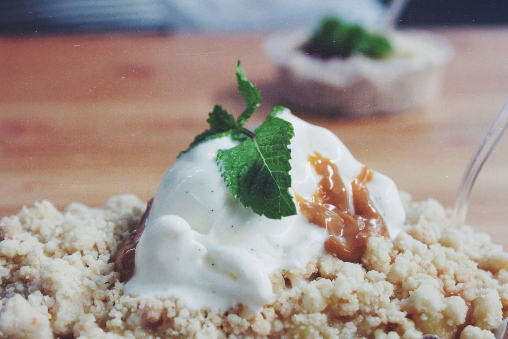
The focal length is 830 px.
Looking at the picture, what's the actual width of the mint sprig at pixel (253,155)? I'd say 0.026 meters.
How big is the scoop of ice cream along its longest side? 0.062 meters.
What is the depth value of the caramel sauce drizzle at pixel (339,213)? It's 0.194 meters away.
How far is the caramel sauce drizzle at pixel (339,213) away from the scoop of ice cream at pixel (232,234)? About 0.027 meters apart.
